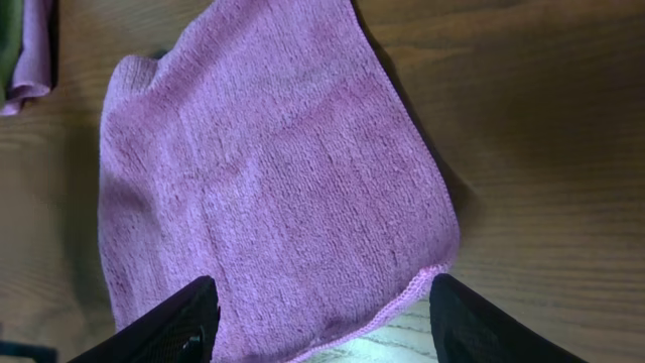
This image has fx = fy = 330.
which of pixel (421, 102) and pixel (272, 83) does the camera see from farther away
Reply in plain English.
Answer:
The more distant is pixel (272, 83).
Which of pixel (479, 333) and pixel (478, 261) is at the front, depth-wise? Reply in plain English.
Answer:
Pixel (479, 333) is closer.
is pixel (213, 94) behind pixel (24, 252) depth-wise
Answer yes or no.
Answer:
no
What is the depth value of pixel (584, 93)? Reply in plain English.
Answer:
Estimated at 15.8 centimetres.
